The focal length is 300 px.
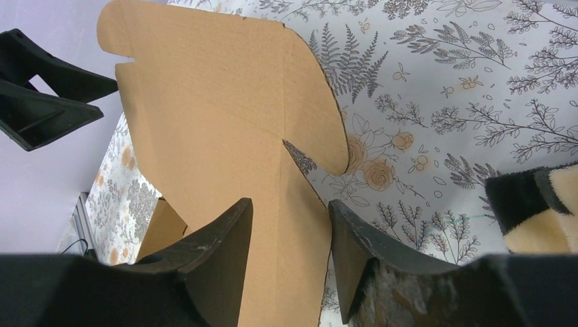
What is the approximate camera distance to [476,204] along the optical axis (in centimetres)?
22.8

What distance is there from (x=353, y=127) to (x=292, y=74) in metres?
0.185

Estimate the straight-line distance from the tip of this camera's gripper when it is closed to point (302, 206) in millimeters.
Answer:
13

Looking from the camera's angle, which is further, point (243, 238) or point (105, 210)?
point (105, 210)

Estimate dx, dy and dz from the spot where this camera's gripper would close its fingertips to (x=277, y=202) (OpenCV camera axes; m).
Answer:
(-0.008, 0.004, 0.032)

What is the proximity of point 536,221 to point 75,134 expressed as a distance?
89.4cm

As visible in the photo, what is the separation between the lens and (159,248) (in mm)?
446

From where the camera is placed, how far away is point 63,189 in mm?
787

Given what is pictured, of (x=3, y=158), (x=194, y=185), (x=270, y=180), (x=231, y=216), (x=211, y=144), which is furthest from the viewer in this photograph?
(x=3, y=158)

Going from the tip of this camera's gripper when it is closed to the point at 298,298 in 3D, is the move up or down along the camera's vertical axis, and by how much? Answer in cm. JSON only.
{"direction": "down", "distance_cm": 6.8}

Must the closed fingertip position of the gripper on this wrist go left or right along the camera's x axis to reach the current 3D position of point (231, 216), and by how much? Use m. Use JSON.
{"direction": "left", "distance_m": 0.022}

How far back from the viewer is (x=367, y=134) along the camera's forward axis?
296 millimetres

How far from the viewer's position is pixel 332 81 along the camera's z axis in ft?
1.091

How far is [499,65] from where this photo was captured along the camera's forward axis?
0.232 meters

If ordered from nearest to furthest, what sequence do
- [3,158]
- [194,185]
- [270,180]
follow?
[270,180], [194,185], [3,158]

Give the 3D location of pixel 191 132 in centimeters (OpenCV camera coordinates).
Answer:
(-8.6, -3.0, 25.4)

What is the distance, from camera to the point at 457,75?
0.823ft

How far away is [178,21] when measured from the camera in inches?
8.10

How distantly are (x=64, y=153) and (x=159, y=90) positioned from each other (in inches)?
25.42

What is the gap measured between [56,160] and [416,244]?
0.859 metres

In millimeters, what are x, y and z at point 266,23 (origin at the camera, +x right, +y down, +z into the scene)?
(-12, -67, 137)

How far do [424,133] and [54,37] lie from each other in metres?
0.745

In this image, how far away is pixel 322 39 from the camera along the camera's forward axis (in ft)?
1.154

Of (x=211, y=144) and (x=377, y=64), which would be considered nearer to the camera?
(x=211, y=144)

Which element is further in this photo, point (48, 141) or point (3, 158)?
point (3, 158)

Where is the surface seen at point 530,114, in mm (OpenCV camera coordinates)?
(176, -39, 215)

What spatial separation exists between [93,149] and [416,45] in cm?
82.2
